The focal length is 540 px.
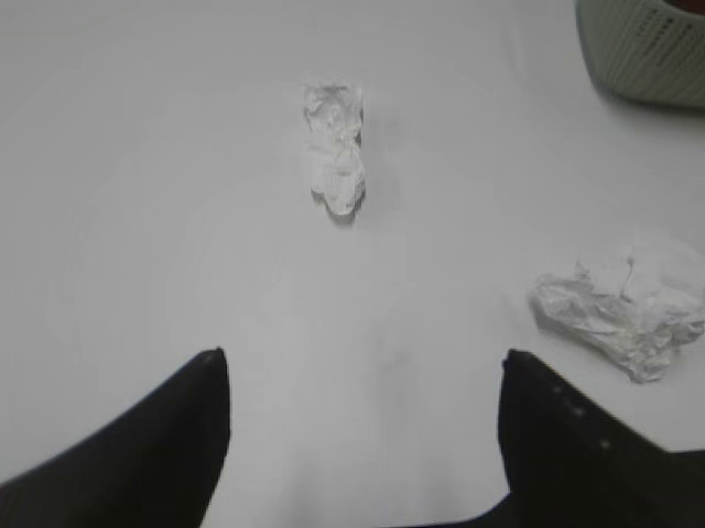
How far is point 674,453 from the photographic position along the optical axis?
31.1 cm

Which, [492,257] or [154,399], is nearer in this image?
[154,399]

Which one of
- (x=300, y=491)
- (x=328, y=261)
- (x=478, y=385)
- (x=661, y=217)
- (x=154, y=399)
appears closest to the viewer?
(x=154, y=399)

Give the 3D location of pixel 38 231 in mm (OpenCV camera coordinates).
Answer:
(-197, -9, 343)

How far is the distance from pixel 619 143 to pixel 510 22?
0.136 metres

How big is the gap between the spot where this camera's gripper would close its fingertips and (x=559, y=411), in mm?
44

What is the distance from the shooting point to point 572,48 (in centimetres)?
44.1

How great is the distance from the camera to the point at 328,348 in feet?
1.059

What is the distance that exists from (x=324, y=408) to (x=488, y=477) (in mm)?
97

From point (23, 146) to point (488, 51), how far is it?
1.141 feet

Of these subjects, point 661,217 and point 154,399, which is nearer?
point 154,399

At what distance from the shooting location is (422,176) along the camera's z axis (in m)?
0.380

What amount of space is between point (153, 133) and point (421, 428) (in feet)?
0.868

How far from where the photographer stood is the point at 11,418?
0.295 meters

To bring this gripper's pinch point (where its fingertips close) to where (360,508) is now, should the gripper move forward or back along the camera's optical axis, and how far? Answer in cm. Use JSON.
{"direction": "forward", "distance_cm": 16.7}

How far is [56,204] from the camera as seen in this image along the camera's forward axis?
35.2 cm

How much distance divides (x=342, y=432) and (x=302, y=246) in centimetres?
11.7

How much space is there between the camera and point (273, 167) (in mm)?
375

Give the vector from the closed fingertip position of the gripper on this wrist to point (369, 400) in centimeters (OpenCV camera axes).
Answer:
(0.7, 5.7, 19.1)

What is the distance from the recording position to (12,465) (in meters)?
0.285

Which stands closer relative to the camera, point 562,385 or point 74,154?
point 562,385

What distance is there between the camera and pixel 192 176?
0.368 m

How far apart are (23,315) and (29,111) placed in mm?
151

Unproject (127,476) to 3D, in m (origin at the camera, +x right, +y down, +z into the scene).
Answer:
(-0.030, 0.031, 0.072)

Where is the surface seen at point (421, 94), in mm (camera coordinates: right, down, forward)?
(52, -115, 411)

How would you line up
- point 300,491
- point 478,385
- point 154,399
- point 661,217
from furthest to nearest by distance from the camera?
point 661,217 > point 478,385 > point 300,491 > point 154,399

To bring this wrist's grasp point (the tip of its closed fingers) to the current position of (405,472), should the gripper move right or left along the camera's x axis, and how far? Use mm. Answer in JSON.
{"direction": "right", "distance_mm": 27}
